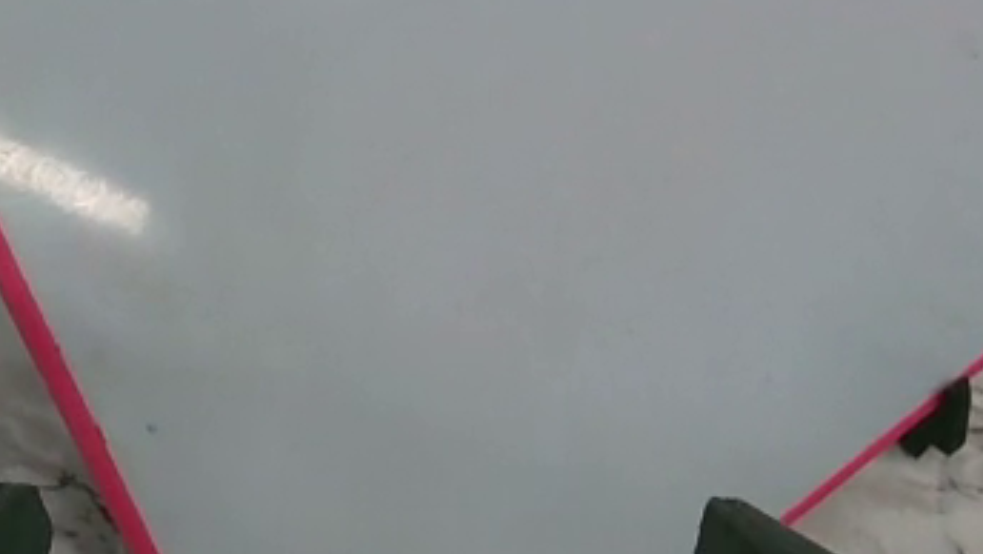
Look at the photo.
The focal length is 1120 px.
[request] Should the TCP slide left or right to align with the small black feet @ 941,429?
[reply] right
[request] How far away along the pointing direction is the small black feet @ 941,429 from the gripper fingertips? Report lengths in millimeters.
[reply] 189
